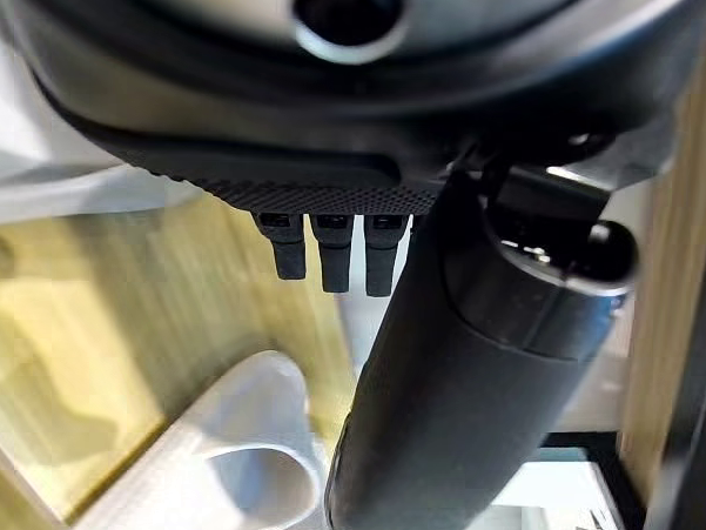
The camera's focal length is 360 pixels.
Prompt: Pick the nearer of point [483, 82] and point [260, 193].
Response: point [483, 82]

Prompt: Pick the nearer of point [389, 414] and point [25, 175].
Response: point [389, 414]

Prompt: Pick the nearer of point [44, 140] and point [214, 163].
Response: point [214, 163]

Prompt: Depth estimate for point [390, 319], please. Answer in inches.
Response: approx. 2.7 in

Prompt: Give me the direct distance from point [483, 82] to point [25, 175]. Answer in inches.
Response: approx. 7.1 in

